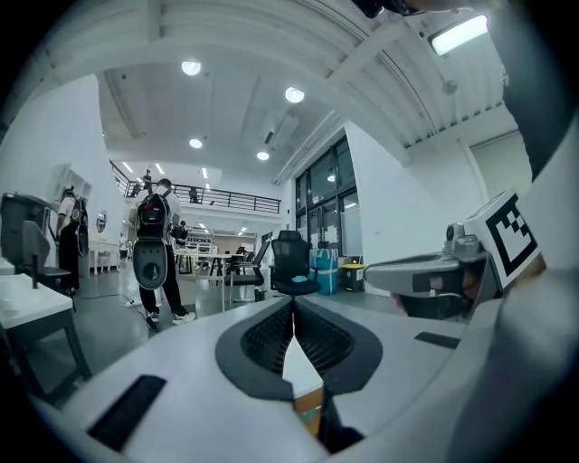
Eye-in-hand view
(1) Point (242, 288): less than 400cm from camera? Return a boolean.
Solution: True
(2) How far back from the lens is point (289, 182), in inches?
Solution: 251in
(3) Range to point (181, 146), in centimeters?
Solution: 447cm
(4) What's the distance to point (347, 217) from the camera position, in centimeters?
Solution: 361cm
